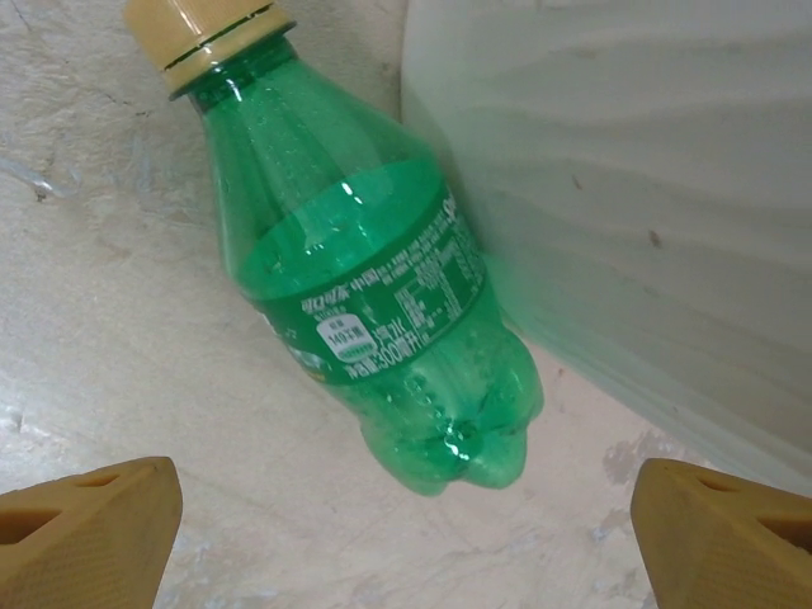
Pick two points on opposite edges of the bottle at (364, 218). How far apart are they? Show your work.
True size ≈ 5.6 cm
Opposite edges: (238, 285), (444, 177)
Size in pixels = √((444 - 238)² + (285 - 177)²) = 233 px
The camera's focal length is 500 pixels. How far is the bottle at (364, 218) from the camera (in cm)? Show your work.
Distance = focal length × true size / size in pixels = 500 × 5.6 / 233 = 12.0 cm
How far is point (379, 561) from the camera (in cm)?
22.6
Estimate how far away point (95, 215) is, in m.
0.134
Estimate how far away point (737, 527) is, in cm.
6.6
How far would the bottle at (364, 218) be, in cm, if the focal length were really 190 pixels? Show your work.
Distance = focal length × true size / size in pixels = 190 × 5.6 / 233 = 4.6 cm
